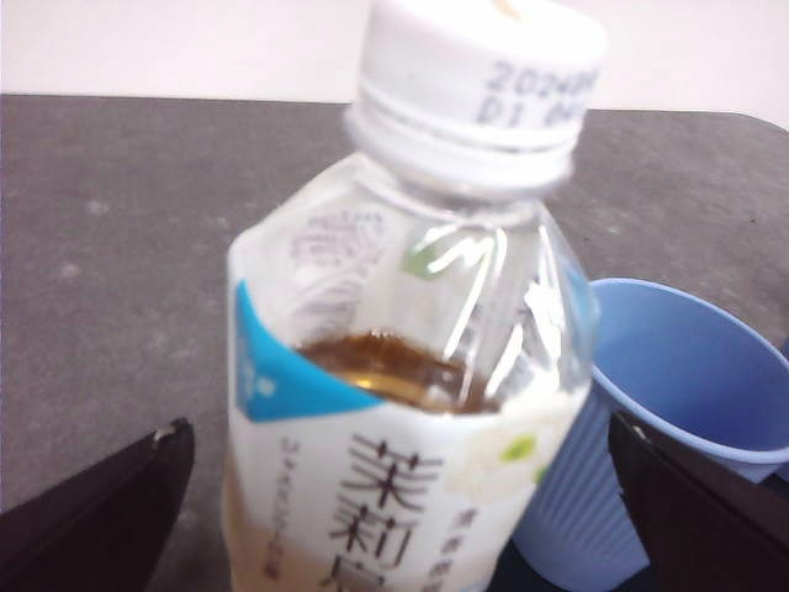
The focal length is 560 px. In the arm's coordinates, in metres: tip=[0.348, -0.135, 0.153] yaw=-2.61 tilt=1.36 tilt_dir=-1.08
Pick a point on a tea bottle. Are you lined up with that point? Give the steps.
Tea bottle: pixel (408, 370)
Where the gripper would land if it went straight down: (408, 431)
Offset right in the picture ≈ -0.005 m
Offset up in the picture ≈ -0.020 m (measured in the arm's xy plane; from this camera angle, the point appears above the landing spot)
Picture right, in the arm's axes = (cos(yaw), sin(yaw)) = (cos(-2.61), sin(-2.61)) = (-0.862, -0.507)
Picture up, in the arm's axes = (-sin(yaw), cos(yaw)) = (0.507, -0.862)
Move = offset right × picture right + offset up × picture up = -0.005 × (-0.862, -0.507) + (-0.020) × (0.507, -0.862) = (-0.006, 0.020) m
New position = tip + move = (0.348, -0.135) + (-0.006, 0.020) = (0.342, -0.115) m
Length of the move = √((-0.006)² + 0.020²) = 0.021 m
Lined up (within 0.02 m)? 0.021 ≥ 0.02, so no
